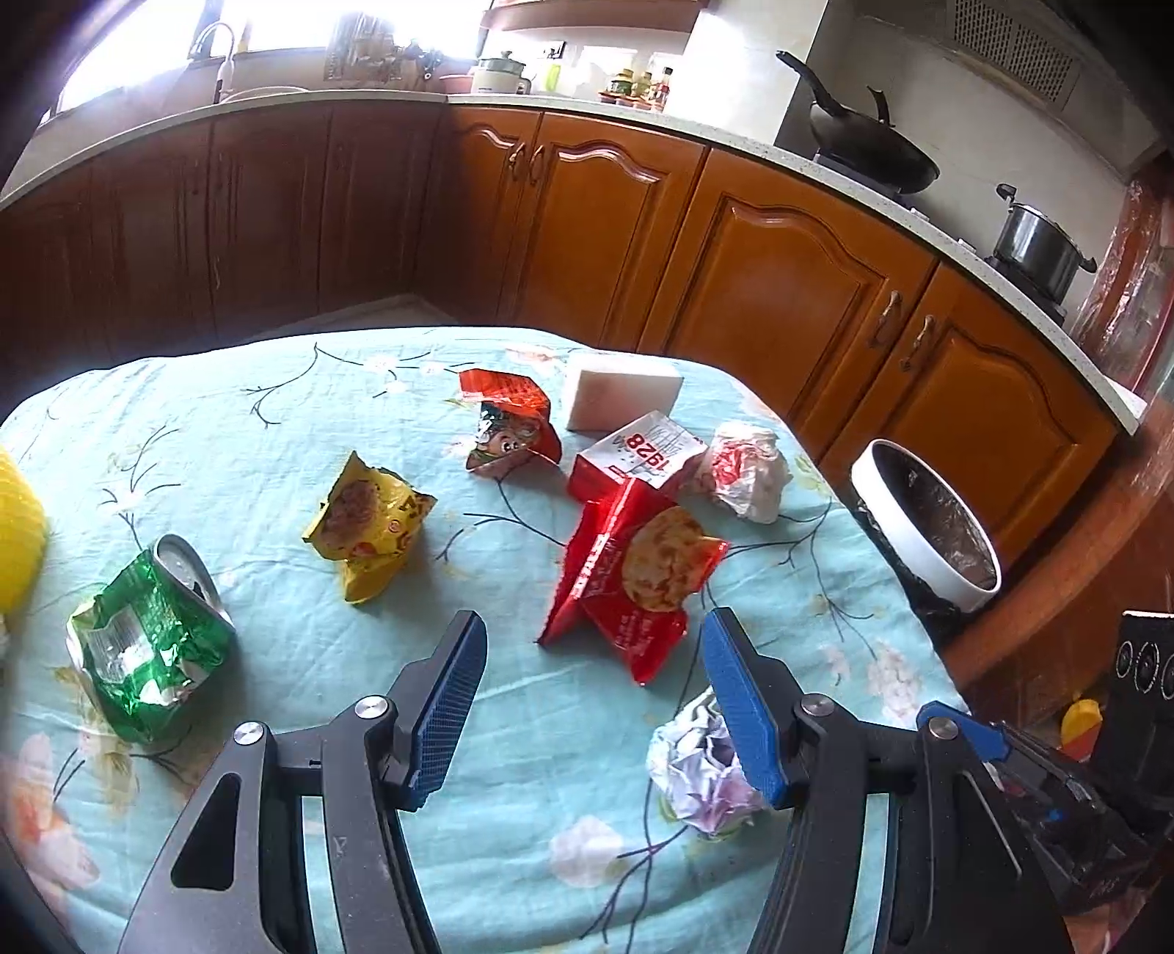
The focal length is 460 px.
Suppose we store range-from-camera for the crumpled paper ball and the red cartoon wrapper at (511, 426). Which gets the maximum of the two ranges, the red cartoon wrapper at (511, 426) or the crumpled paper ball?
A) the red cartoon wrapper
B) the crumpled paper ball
A)
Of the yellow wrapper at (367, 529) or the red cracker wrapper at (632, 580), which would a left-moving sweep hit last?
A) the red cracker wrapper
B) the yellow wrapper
B)
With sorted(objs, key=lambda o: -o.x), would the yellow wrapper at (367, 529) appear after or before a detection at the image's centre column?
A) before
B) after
B)
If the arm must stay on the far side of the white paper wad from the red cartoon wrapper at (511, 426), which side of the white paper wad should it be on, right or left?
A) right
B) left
A)
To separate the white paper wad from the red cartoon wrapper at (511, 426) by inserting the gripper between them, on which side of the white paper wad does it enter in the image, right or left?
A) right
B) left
B)
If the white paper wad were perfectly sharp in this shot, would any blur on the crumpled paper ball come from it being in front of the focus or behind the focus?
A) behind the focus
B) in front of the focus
B)
